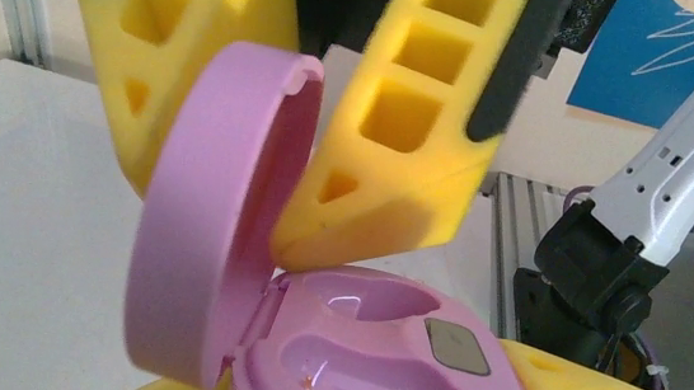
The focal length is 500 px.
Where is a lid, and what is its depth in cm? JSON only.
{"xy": [235, 154], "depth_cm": 5.3}
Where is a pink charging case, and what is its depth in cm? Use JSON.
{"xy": [370, 384], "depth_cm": 6.5}
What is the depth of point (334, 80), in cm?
70.9
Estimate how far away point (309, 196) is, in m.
0.07
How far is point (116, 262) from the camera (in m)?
0.44
